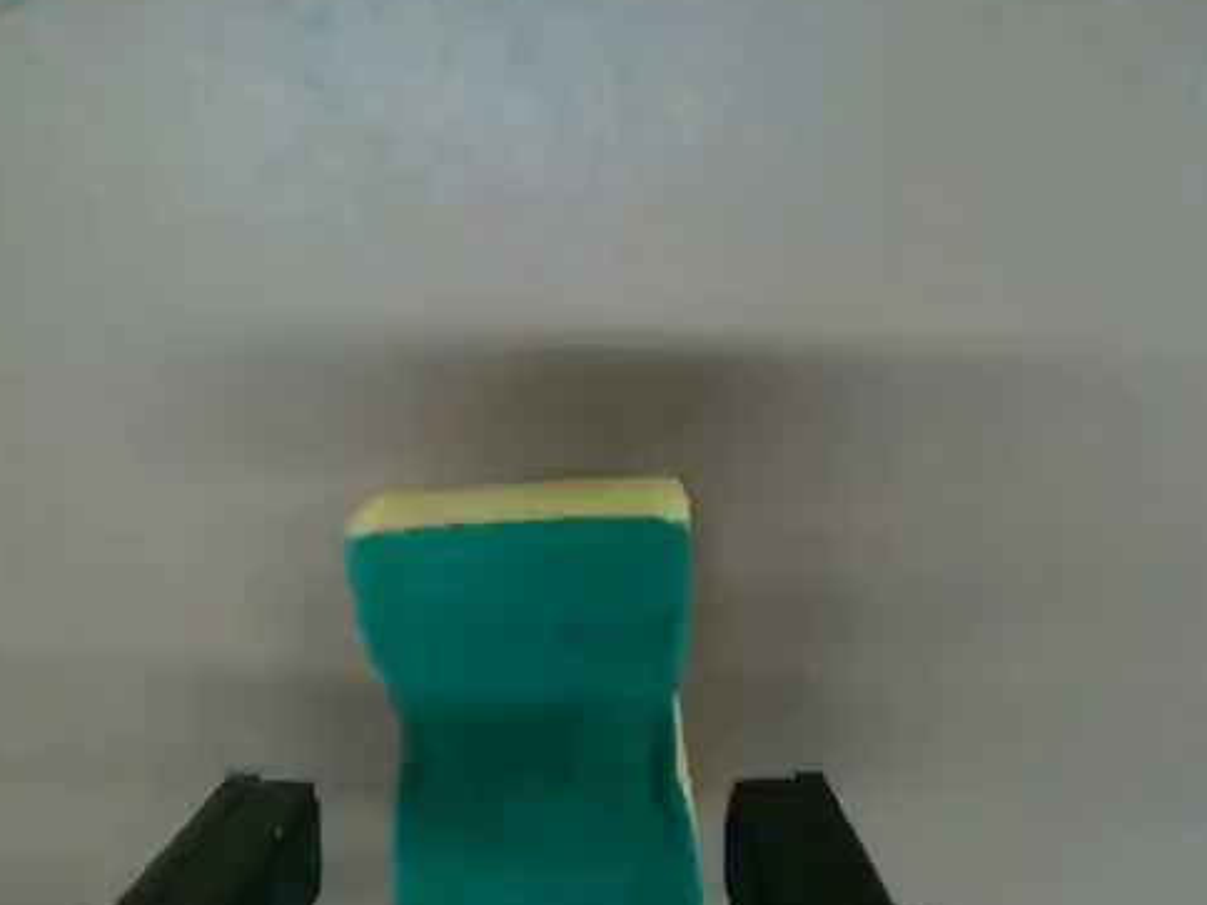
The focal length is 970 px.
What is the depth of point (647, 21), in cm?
19.0
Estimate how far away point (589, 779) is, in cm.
20.2
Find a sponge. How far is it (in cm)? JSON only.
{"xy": [519, 609], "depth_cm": 19.2}
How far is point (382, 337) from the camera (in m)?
0.20
